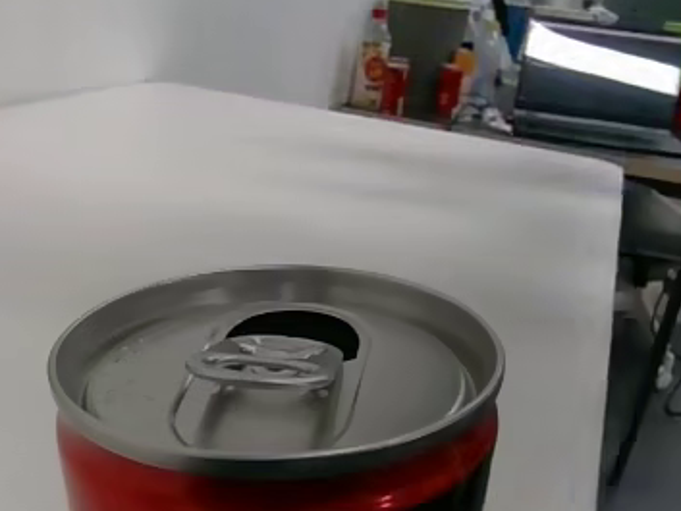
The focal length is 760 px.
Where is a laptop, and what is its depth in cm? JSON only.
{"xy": [585, 83], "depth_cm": 173.8}
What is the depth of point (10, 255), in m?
0.43
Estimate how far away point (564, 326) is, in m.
0.41
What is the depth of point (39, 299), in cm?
37.8
